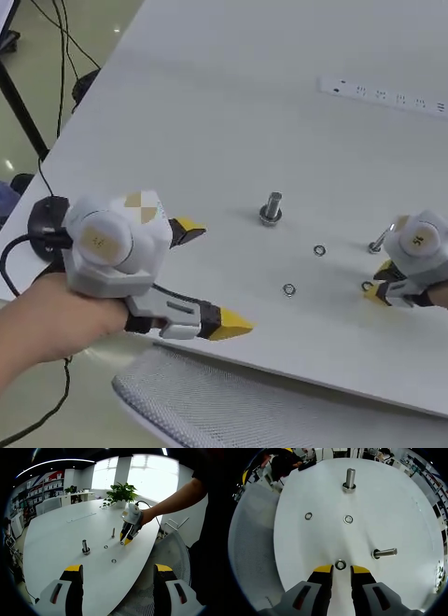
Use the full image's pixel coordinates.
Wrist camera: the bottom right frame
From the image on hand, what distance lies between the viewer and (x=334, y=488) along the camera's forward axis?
182 millimetres

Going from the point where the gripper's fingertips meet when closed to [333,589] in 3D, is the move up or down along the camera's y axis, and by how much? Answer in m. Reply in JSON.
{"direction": "down", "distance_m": 0.041}

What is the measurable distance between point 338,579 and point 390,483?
0.390 meters

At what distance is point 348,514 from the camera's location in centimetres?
15.4

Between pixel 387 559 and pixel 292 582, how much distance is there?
0.669ft

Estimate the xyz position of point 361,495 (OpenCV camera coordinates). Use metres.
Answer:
(0.062, -0.102, 0.173)

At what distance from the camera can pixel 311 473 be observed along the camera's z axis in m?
0.225

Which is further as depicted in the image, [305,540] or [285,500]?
[285,500]

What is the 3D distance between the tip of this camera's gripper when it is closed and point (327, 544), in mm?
50

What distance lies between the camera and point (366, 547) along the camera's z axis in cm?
13.3

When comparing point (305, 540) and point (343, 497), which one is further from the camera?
point (343, 497)

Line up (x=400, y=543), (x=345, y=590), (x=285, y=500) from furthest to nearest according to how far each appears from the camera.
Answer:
1. (x=285, y=500)
2. (x=400, y=543)
3. (x=345, y=590)

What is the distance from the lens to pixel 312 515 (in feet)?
0.509

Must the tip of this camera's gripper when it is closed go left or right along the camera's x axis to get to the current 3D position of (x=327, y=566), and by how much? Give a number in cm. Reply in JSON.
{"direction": "left", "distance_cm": 2.0}

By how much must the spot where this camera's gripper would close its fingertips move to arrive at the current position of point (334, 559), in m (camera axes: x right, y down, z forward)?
(-0.011, -0.015, 0.002)

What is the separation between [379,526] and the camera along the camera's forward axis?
0.146 m

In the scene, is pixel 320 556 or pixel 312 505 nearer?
pixel 320 556

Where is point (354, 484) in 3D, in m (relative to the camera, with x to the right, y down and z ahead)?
(0.042, -0.130, 0.163)

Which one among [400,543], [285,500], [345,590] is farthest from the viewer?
[285,500]

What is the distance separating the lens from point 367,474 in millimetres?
218

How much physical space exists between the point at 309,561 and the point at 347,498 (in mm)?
164

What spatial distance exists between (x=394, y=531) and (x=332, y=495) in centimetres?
17.9

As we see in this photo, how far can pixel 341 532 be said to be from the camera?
0.466ft

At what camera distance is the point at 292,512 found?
0.528ft

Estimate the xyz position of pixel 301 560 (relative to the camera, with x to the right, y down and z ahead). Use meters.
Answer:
(-0.072, 0.053, 0.126)

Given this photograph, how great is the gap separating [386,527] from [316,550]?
160 millimetres

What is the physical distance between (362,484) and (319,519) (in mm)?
177
